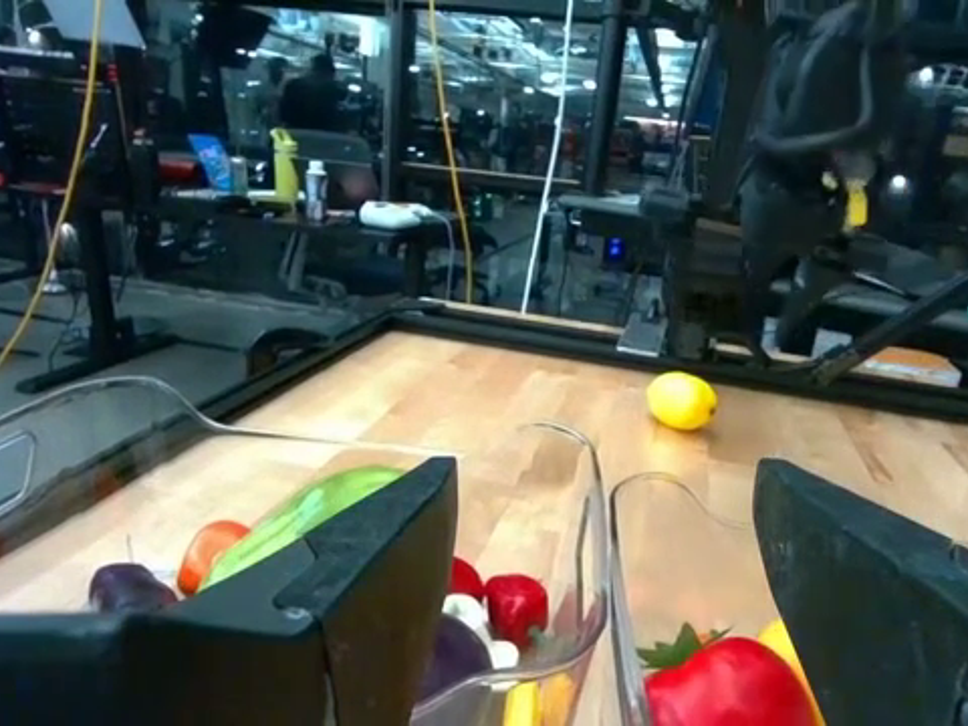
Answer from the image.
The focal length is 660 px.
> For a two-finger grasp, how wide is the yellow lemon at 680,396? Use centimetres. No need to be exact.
Roughly 6 cm.
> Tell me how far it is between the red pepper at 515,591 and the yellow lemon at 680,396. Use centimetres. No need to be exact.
Looks like 31 cm.
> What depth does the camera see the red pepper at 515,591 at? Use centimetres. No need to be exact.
Roughly 32 cm.
